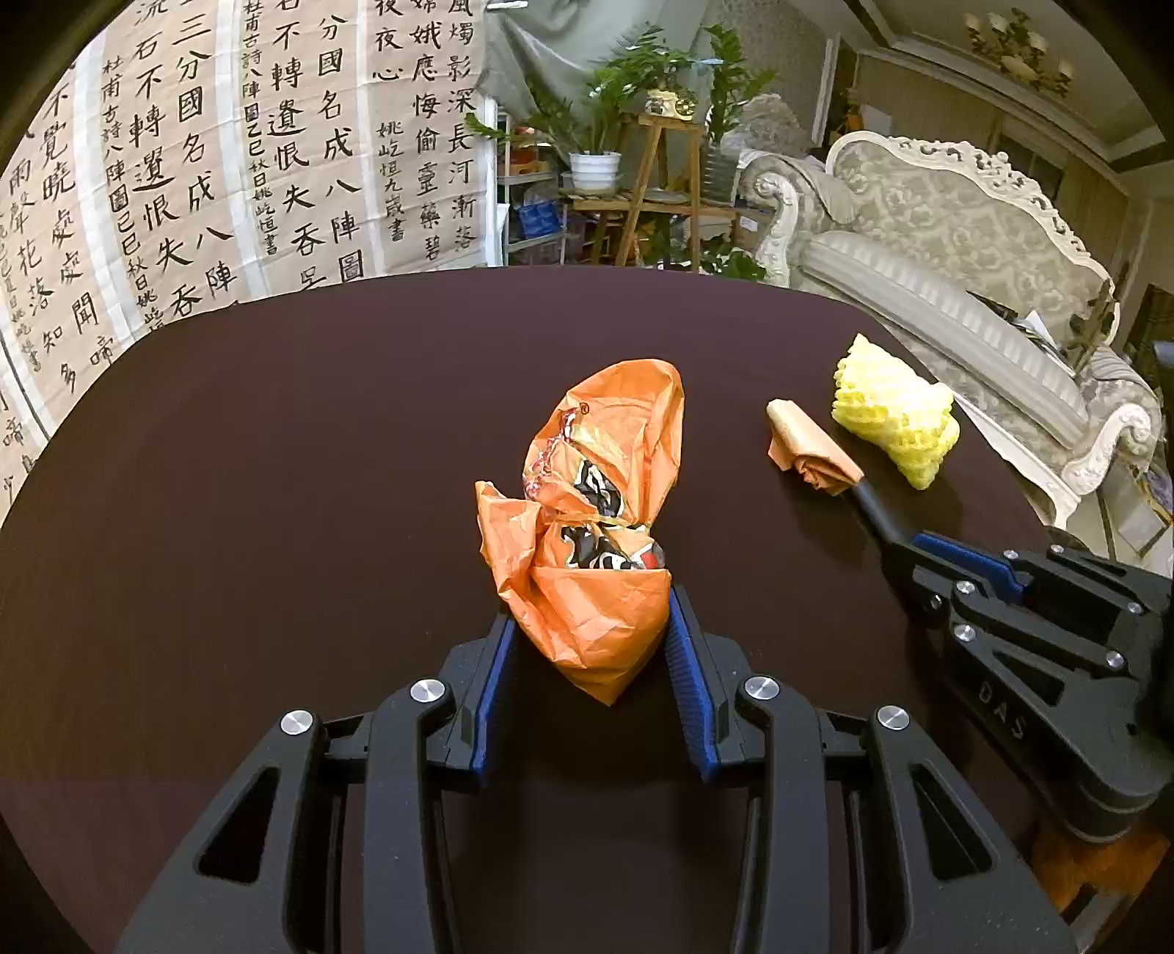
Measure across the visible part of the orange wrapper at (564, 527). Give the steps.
Real size ≈ 4.3 cm
Edge pixels: (478, 521), (650, 533)
Size in pixels = √((650 − 478)² + (533 − 521)²) = 172 px
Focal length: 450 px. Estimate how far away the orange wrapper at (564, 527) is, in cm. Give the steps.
Distance from the camera = focal length × real size / size in pixels = 450 × 4.3 / 172 = 11.2 cm
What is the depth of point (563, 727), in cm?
11.2
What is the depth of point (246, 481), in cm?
16.0
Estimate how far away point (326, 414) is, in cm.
19.2
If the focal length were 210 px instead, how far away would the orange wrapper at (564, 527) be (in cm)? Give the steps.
Distance from the camera = focal length × real size / size in pixels = 210 × 4.3 / 172 = 5.2 cm
